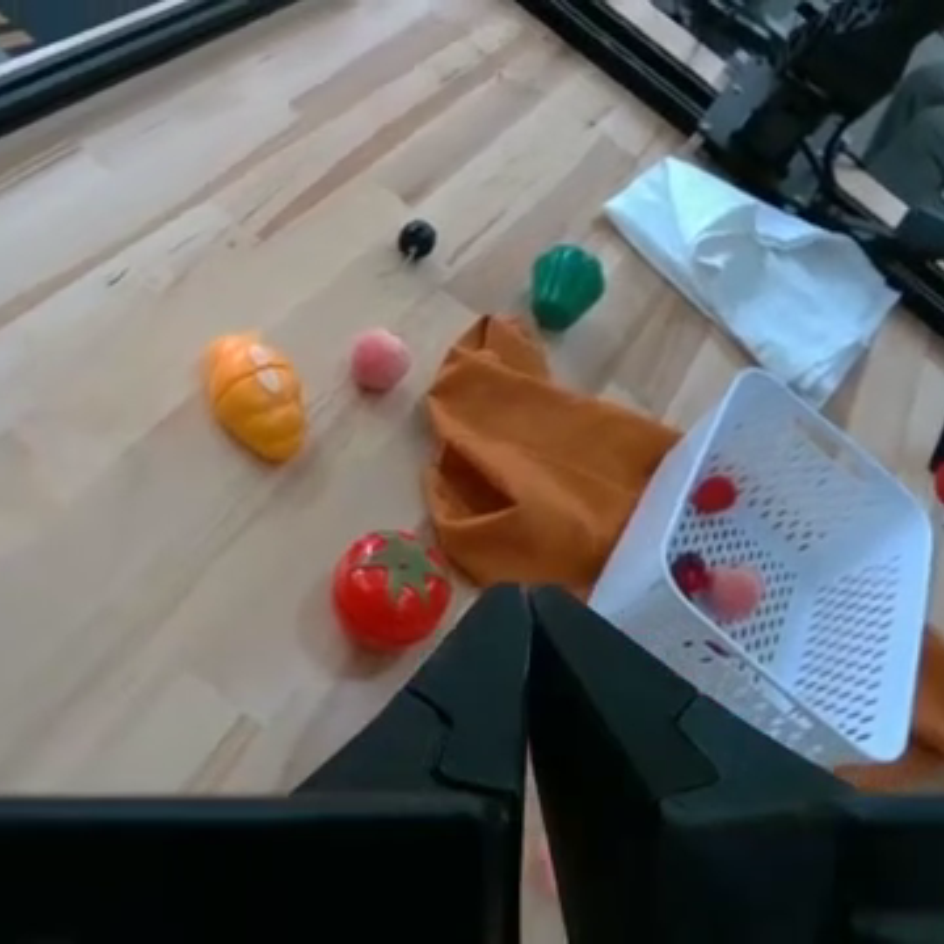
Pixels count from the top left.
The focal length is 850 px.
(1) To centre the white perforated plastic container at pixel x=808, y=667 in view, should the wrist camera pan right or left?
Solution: Right.
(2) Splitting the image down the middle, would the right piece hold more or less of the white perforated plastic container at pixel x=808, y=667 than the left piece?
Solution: More.
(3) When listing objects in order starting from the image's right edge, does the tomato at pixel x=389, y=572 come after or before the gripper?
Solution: After.
